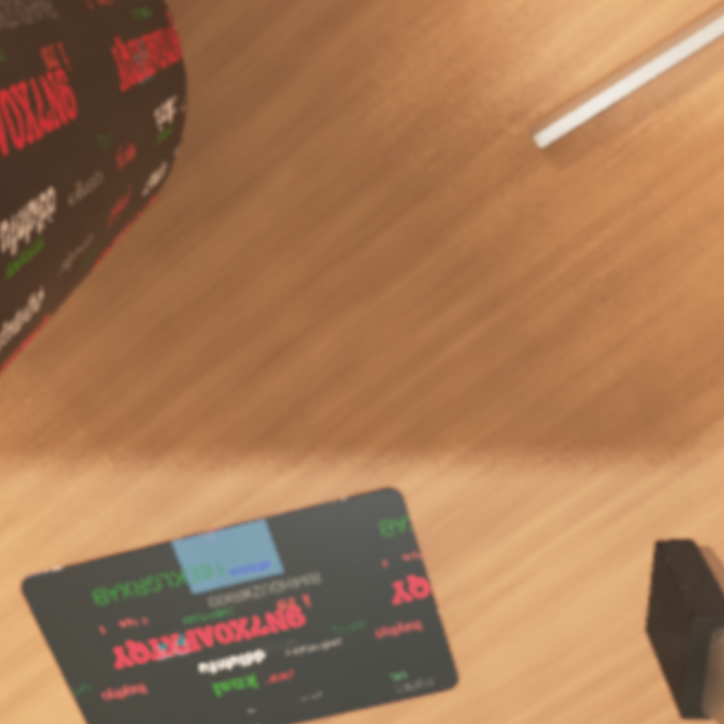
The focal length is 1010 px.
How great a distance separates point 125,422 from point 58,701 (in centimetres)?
7.4

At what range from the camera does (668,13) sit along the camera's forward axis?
17.3 centimetres

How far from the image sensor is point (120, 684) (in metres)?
0.228

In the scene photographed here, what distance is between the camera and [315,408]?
0.664ft

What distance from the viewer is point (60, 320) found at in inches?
7.71

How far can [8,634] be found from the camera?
0.736ft

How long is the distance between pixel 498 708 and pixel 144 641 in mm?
82

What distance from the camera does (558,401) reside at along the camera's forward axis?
201 mm

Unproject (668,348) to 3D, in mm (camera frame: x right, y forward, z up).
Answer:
(60, 197, 3)

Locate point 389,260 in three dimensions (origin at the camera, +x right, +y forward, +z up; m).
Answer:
(0.005, 0.190, 0.019)

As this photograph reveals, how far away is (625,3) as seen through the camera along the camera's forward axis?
0.172m

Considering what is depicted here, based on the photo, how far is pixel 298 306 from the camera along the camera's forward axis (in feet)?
0.637

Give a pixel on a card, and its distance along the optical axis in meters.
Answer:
[246,627], 0.222 meters
